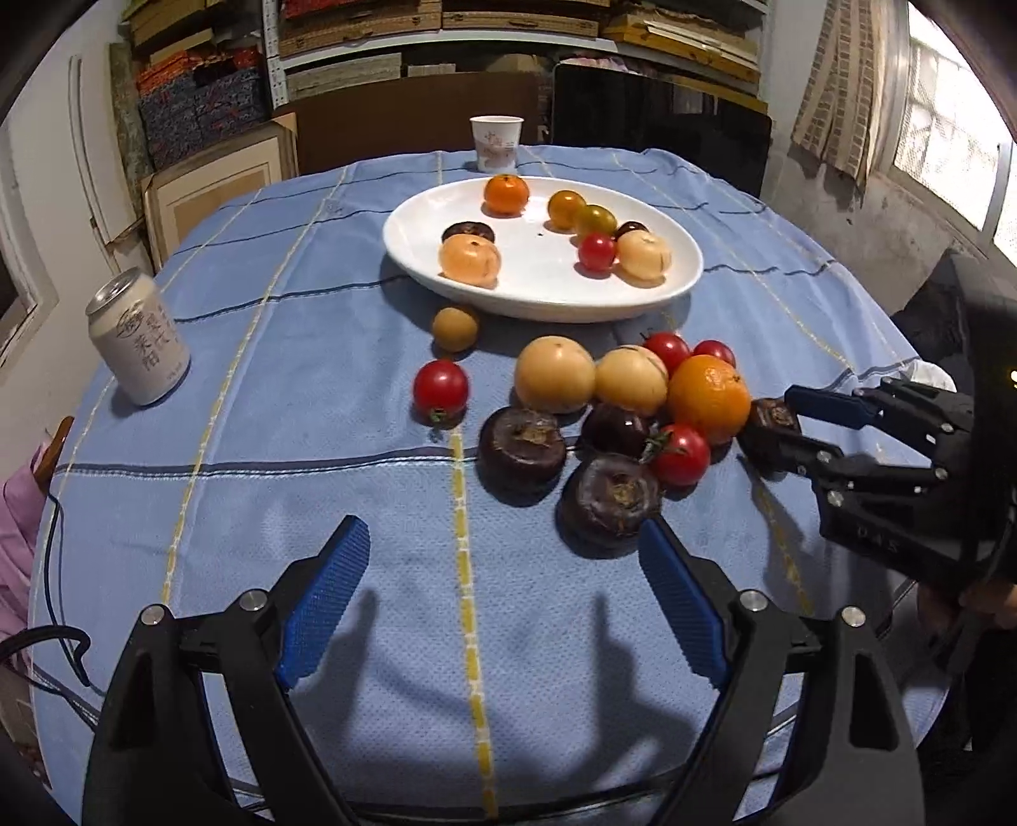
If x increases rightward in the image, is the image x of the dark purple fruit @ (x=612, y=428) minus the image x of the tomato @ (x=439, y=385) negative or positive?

Positive

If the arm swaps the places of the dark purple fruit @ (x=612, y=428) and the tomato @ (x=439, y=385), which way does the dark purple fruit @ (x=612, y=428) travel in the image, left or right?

Left

